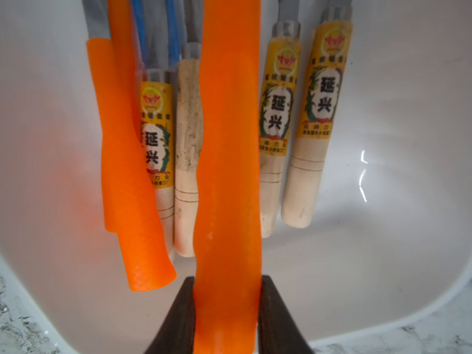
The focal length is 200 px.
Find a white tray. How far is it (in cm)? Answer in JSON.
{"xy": [390, 248], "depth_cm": 14.5}
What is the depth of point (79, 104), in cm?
14.1
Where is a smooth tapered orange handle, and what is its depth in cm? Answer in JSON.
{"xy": [227, 240], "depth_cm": 7.9}
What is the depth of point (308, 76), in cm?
13.0
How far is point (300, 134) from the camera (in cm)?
13.7
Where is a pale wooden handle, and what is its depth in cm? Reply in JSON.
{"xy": [190, 109], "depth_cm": 12.4}
